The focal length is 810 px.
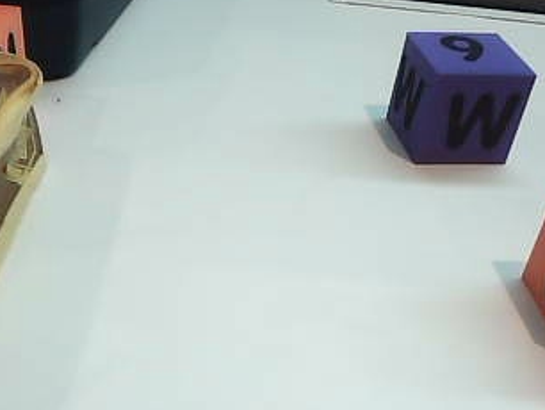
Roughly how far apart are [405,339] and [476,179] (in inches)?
5.33

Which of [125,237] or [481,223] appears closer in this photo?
[125,237]

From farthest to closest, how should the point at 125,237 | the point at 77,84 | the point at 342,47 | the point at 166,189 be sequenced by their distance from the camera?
the point at 342,47, the point at 77,84, the point at 166,189, the point at 125,237

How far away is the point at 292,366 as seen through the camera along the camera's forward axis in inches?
11.31

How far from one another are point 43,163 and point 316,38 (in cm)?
23.4

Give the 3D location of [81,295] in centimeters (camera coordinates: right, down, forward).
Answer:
(-7.4, 3.5, 30.6)

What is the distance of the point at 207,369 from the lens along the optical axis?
281 millimetres

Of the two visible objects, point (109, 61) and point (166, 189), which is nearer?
point (166, 189)

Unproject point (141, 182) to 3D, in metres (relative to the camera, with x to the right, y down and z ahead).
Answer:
(-0.061, -0.010, 0.377)

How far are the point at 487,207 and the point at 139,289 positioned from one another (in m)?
0.177

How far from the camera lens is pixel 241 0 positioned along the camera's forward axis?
0.586 m

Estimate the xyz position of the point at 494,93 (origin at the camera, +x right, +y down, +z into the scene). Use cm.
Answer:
(10.7, -5.3, 40.5)

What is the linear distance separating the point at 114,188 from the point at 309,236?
92 mm

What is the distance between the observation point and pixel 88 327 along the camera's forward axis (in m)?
0.291

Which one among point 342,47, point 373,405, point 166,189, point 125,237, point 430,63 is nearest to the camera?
point 373,405

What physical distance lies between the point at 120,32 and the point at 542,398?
0.347 m

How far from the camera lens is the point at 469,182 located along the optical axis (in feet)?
1.351

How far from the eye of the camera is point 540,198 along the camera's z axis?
0.406 meters

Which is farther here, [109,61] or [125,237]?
[109,61]

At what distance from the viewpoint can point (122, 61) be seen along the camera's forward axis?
1.585 feet

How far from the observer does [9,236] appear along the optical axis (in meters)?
0.329

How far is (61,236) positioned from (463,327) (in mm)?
168

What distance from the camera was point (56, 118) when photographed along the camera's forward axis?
0.418m
